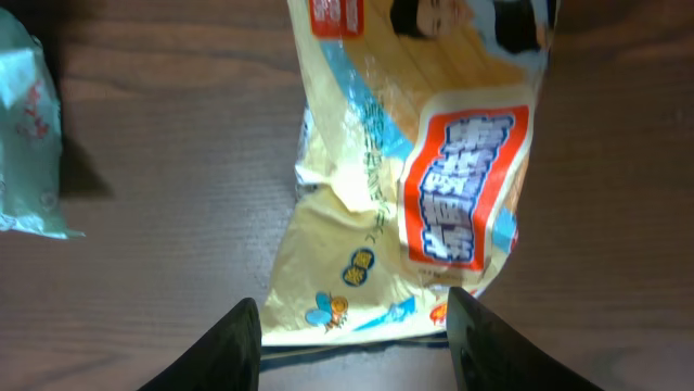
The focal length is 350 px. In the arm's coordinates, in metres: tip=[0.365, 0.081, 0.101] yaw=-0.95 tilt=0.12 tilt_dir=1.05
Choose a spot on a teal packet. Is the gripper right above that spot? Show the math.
Teal packet: pixel (29, 103)
Going straight down, the gripper lands at: (352, 220)
Gap right in the image ≈ -0.157 m
Gap up in the image ≈ 0.050 m
Image right, in the arm's axes = (cos(yaw), sin(yaw)) = (cos(-0.95), sin(-0.95)) = (0.582, -0.813)
Image up, in the arm's axes = (-sin(yaw), cos(yaw)) = (0.813, 0.582)
Move = gap right × image right + gap up × image up = -0.157 × (0.582, -0.813) + 0.050 × (0.813, 0.582) = (-0.051, 0.157) m
Goal = tip + move = (0.365, 0.081) + (-0.051, 0.157) = (0.314, 0.238) m
Length of the move = √((-0.051)² + 0.157²) = 0.165 m
Lined up (within 0.02 m)? 0.165 ≥ 0.02, so no
